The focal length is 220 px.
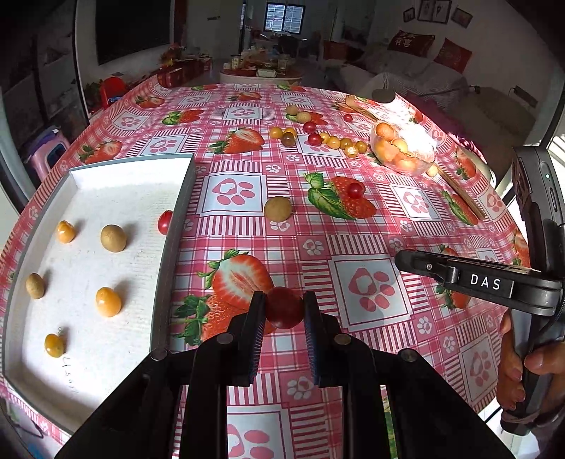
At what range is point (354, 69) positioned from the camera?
1.805 m

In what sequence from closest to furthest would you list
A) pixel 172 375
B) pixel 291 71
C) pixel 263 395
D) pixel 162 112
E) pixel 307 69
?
1. pixel 172 375
2. pixel 263 395
3. pixel 162 112
4. pixel 291 71
5. pixel 307 69

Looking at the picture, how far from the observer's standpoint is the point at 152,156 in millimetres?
211

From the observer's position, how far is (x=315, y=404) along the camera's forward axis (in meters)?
0.125

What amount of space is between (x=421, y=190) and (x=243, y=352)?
1.162 feet

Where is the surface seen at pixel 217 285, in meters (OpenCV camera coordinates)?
(-0.055, 0.036, 0.171)

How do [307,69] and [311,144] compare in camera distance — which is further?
[307,69]

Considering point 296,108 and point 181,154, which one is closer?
point 181,154

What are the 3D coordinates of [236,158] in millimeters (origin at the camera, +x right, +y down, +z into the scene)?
(-66, -112, 274)

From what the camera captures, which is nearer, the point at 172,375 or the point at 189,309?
the point at 172,375

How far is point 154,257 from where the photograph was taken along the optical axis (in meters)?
0.173

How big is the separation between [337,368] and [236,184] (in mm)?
224

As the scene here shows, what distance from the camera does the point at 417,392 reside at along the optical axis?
0.141 ft

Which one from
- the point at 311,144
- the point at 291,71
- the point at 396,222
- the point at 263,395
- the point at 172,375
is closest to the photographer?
the point at 172,375

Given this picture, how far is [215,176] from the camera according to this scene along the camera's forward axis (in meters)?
0.250

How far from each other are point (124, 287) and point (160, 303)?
0.182 ft

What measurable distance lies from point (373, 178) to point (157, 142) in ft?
1.147

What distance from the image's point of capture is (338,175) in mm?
283

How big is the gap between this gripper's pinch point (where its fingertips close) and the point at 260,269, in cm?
6.0

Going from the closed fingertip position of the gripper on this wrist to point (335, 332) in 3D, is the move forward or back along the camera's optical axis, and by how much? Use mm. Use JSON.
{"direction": "back", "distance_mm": 49}

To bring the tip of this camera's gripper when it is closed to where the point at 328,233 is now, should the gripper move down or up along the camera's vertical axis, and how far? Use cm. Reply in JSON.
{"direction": "up", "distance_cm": 4.2}

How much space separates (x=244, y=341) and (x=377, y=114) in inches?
25.65

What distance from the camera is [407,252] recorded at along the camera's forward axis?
16.9 cm

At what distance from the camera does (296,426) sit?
11.3cm

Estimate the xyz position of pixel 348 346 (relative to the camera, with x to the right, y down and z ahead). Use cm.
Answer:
(2.3, 3.7, 6.9)

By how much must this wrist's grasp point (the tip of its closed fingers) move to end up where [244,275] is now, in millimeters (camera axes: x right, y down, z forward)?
(-34, -6, 50)
